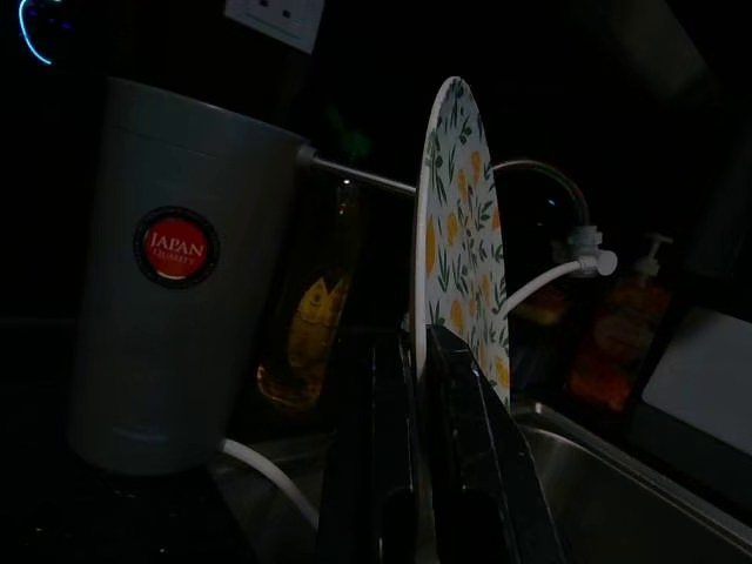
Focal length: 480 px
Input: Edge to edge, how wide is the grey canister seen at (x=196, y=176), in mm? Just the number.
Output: 106
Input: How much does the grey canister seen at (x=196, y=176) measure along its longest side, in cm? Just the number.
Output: 23.1
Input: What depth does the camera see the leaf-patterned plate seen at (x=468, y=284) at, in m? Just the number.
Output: 0.186
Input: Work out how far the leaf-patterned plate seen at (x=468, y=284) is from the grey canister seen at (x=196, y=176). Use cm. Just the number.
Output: 16.9
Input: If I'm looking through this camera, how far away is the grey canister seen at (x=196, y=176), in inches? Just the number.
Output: 10.5
